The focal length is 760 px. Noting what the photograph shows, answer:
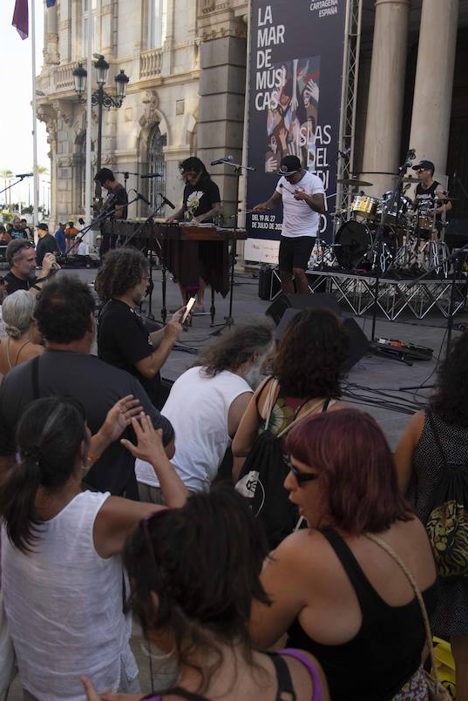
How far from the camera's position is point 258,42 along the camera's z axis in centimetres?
1614

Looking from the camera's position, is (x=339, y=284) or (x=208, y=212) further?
(x=339, y=284)

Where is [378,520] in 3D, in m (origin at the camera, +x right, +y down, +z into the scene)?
(0.38, 0.45, 1.97)

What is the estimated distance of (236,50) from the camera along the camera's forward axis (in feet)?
58.3

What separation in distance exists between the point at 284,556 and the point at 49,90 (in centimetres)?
3333

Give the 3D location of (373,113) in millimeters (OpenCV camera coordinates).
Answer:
(2450, -4123, 14137)

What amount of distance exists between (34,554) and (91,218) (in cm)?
2078

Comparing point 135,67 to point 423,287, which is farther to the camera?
point 135,67

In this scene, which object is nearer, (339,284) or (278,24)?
(339,284)

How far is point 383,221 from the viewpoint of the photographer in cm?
1125

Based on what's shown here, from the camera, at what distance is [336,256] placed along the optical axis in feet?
42.3

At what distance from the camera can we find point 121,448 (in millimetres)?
3115

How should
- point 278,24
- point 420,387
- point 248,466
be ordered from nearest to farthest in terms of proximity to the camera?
point 248,466, point 420,387, point 278,24

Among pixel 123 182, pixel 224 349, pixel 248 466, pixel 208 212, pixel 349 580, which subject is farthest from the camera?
pixel 123 182

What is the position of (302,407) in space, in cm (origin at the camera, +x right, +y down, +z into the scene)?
(28, 23, 311)

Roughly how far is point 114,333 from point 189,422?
2.18 feet

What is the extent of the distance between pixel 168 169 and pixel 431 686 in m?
22.5

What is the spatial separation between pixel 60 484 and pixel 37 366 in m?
0.98

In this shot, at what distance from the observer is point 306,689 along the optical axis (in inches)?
55.5

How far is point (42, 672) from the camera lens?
229 centimetres

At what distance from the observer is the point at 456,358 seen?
113 inches

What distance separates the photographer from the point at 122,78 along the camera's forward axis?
892 inches

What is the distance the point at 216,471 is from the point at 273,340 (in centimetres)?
72
